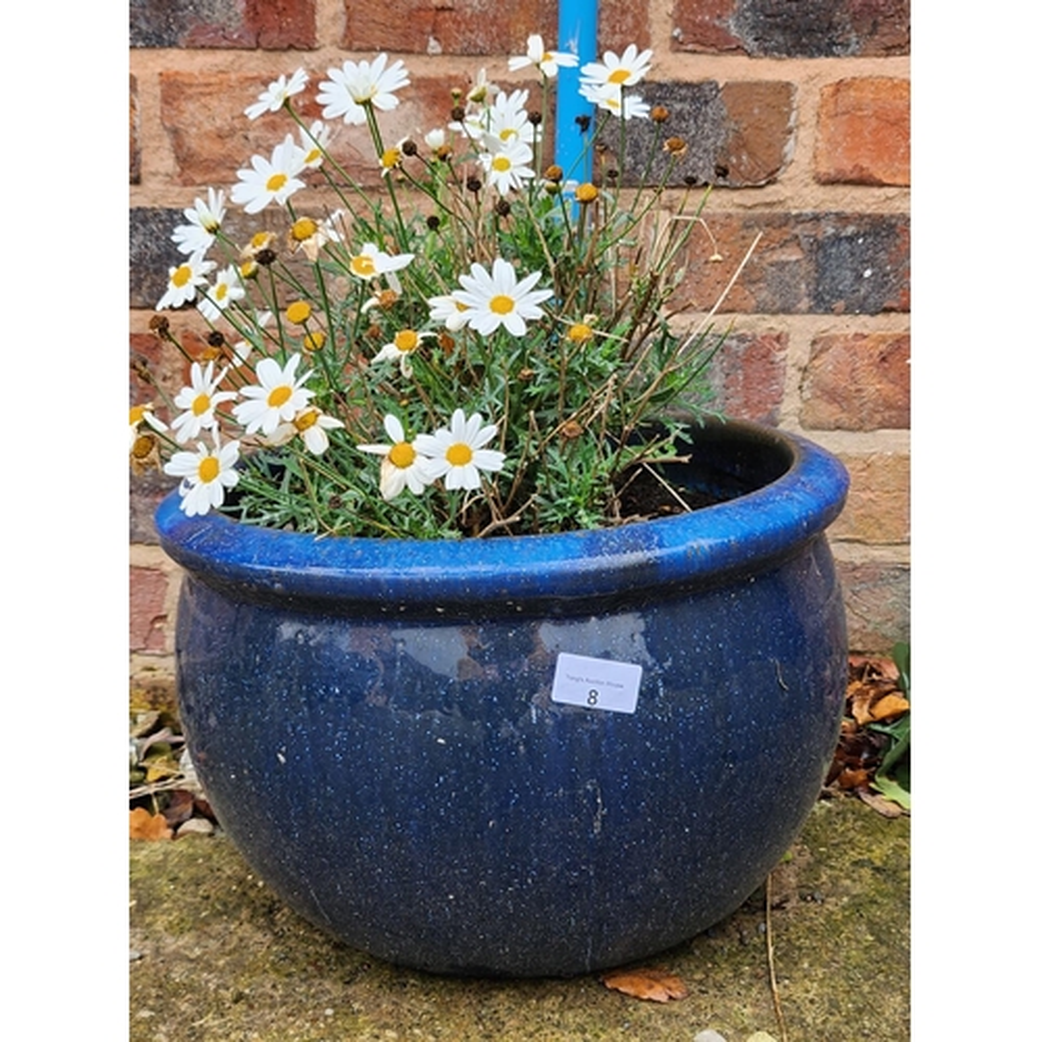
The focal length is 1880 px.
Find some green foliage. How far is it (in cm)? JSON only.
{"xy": [447, 363], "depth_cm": 91.2}
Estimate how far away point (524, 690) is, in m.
0.843
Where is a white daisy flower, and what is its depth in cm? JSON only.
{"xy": [501, 299], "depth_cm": 84.3}
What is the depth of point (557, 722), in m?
0.846
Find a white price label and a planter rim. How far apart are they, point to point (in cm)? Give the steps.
White price label: at (597, 682), depth ≈ 84.6 cm
Planter rim: at (526, 559), depth ≈ 82.8 cm
Gap across the image ≈ 6.4 cm
Depth gap = 84.6 - 82.8 = 1.8 cm
Straight-line distance = √(gap across the image² + depth gap²) = √(6.4² + 1.8²) = 6.6 cm
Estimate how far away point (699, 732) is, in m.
0.864
